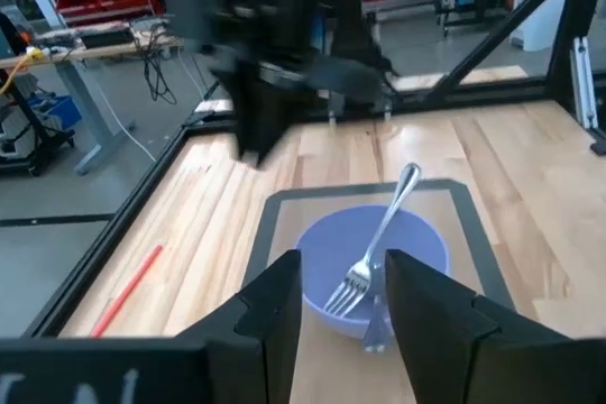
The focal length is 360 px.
If columns are counted from the image's right edge, is the thin red stick at (119,302)'s column number minus the fork at (352,287)'s positive or negative?
=> positive
Suppose the fork at (352,287) is moved to where the thin red stick at (119,302) now sits. Which way does it go in the image, left or right?
=> left
